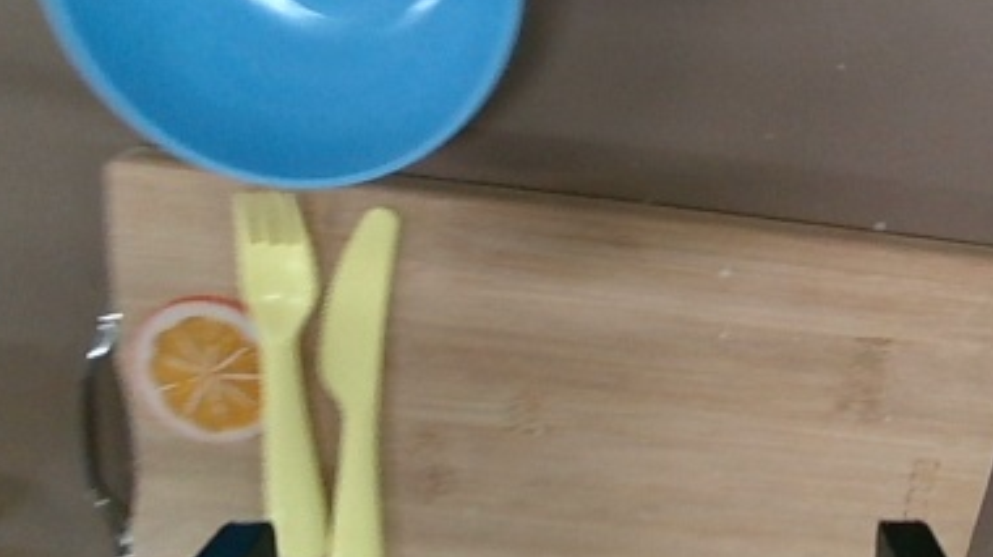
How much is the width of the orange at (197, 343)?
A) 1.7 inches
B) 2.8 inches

A

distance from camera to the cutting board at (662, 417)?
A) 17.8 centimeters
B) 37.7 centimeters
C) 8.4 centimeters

B

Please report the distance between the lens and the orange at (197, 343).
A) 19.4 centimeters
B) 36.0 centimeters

B

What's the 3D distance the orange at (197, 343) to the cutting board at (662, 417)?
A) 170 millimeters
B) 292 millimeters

A

